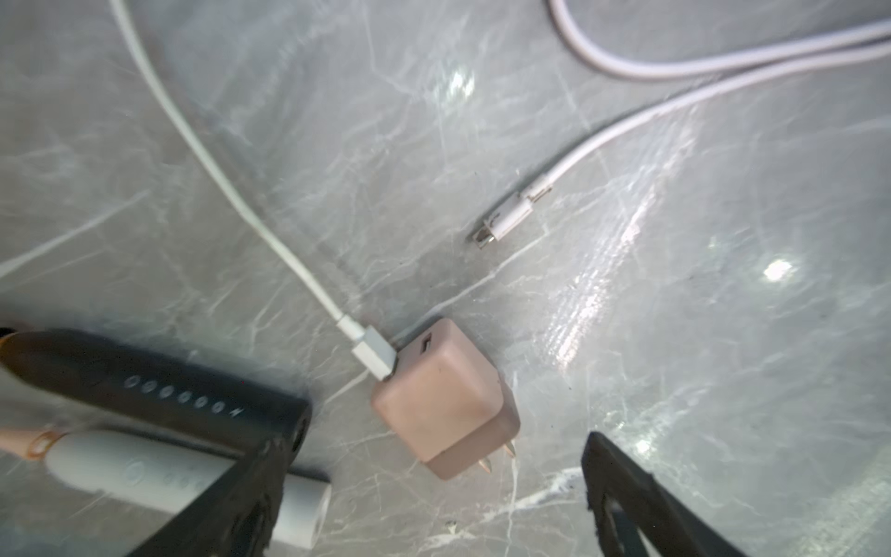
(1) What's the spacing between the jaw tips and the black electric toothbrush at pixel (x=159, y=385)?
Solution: 12.8cm
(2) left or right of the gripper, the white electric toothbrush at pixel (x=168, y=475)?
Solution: left
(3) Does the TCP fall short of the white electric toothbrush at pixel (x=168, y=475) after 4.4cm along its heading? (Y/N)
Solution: N
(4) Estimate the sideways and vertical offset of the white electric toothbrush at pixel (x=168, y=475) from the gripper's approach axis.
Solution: left by 12.6cm, down by 5.7cm
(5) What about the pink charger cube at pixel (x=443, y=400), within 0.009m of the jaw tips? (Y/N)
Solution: N
